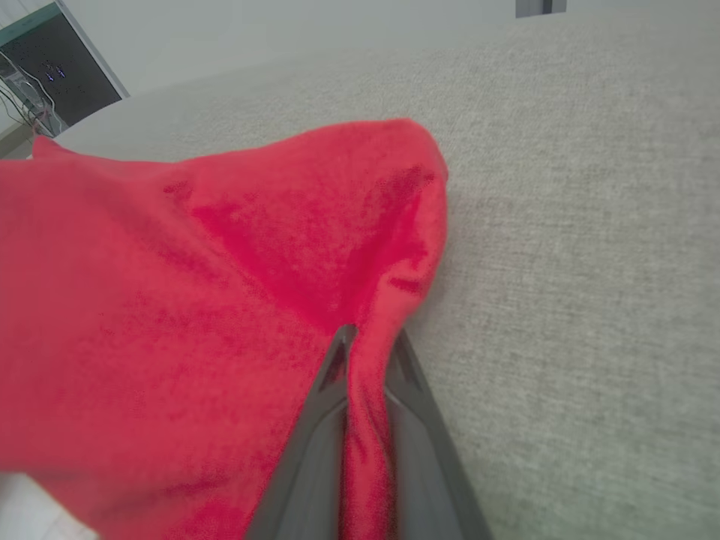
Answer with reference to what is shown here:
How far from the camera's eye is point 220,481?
0.083 metres

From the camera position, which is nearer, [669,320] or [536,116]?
[669,320]

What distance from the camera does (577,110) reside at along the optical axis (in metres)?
0.144

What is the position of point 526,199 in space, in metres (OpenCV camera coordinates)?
(0.054, -0.023, 0.121)

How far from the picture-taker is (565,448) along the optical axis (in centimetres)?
7.3

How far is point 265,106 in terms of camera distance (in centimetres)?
25.3

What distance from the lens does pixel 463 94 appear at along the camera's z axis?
0.587ft

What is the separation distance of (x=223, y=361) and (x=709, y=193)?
0.476ft

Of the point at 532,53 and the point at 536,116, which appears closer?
the point at 536,116

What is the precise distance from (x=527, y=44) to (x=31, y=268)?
0.801ft

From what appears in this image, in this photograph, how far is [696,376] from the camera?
73mm

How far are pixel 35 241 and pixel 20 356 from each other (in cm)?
4.5

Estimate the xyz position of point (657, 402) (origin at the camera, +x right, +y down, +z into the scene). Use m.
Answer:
(0.062, 0.027, 0.073)

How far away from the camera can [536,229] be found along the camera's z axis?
11.1 cm

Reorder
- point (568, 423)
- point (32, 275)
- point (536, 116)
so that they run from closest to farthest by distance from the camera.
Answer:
1. point (568, 423)
2. point (32, 275)
3. point (536, 116)

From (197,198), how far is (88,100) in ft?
6.790

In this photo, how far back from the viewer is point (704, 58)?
14.6 centimetres

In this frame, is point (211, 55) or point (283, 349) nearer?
point (283, 349)

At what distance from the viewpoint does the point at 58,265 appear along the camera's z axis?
5.02 inches

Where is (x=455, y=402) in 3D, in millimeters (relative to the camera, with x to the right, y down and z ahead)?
(23, 32, 86)

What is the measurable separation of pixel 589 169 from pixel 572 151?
1.2 cm

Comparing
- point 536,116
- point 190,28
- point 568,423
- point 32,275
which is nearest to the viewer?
point 568,423

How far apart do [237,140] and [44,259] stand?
4.93 inches
